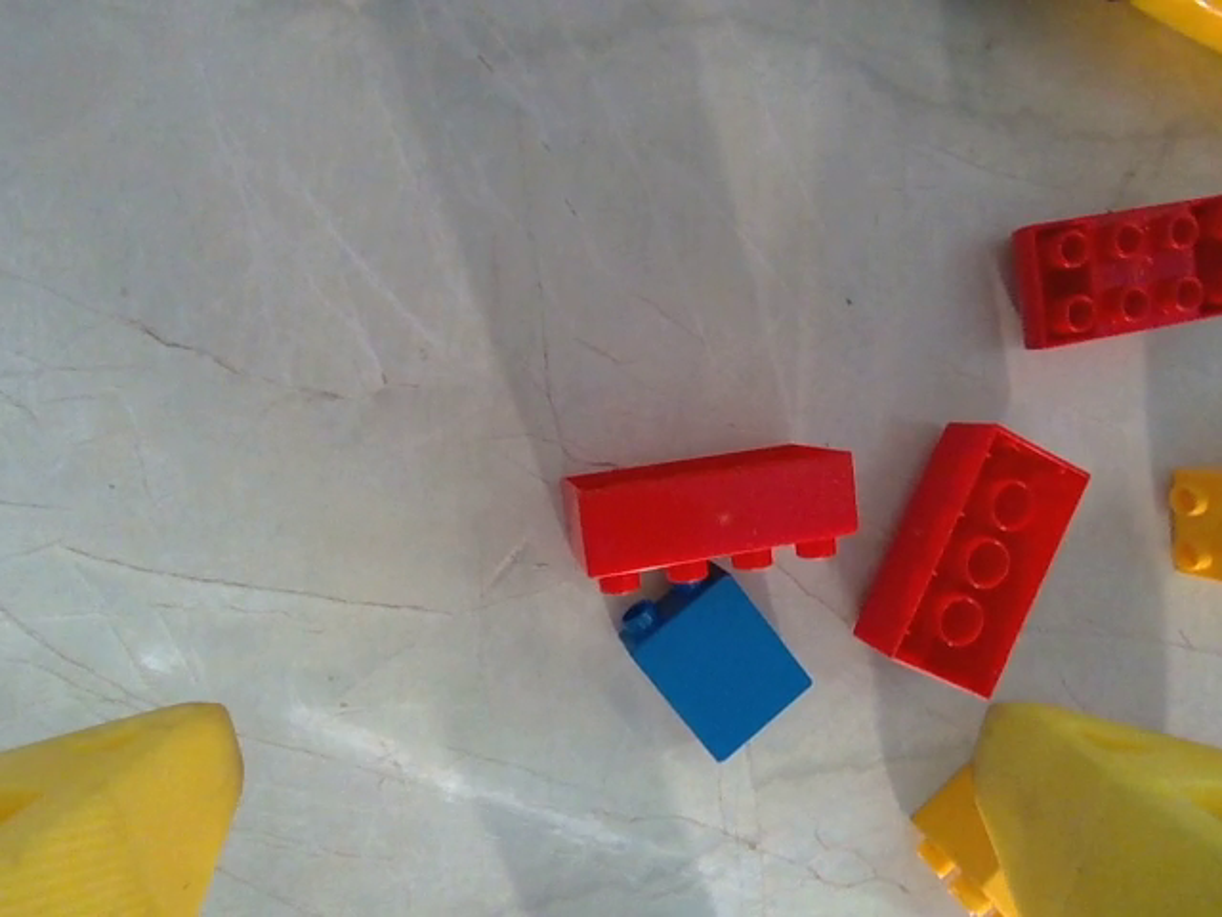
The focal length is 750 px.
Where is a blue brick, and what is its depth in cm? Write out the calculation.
Position in the image: (716, 663)
Opposite edges: (663, 594), (767, 724)
Apparent span = √((767 - 663)² + (724 - 594)²) = 166 px
Real span ≈ 4.2 cm
Distance = focal length · real span / apparent span = 750 · 4.2 / 166 = 19.0 cm
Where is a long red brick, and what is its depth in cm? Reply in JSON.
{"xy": [711, 511], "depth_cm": 16.5}
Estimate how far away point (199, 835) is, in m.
0.085
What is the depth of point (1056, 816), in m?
0.078
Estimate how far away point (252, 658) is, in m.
0.181
